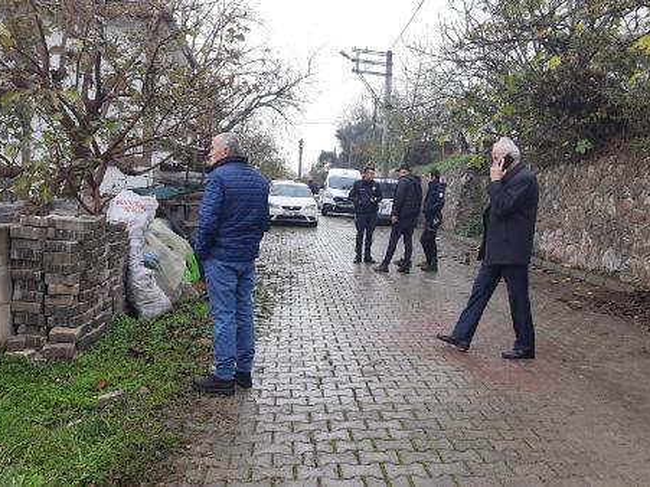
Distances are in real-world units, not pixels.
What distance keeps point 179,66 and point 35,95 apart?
1598 millimetres

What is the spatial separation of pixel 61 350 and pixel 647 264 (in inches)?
302

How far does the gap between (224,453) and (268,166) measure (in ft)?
112

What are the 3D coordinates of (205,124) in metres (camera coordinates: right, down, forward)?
(-1.47, -1.46, 8.92)

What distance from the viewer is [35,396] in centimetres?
470

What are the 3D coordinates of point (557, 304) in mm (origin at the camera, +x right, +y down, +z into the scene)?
(2970, 784, 9138)

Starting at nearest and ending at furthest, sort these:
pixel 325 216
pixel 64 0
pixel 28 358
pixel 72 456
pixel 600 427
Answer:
pixel 72 456 < pixel 600 427 < pixel 28 358 < pixel 64 0 < pixel 325 216

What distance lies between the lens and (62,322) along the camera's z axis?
5.62m

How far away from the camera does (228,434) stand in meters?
4.29

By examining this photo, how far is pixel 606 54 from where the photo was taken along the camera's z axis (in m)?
9.04

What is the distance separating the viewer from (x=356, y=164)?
53.9 m

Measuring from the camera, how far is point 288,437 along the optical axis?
14.0 ft

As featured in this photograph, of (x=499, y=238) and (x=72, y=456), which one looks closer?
(x=72, y=456)

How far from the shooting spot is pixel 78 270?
5.75 meters

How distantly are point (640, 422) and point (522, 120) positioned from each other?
891 cm

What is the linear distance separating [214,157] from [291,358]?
1.95 metres

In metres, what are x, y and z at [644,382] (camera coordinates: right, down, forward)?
(2.50, 1.09, 5.56)

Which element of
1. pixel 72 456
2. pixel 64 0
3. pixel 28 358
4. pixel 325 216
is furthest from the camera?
pixel 325 216

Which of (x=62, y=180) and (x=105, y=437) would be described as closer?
(x=105, y=437)

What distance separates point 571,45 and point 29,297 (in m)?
8.58

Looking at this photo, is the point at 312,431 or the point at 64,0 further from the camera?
the point at 64,0

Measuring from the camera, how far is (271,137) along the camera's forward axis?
3416 centimetres

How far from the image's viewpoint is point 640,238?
32.7ft
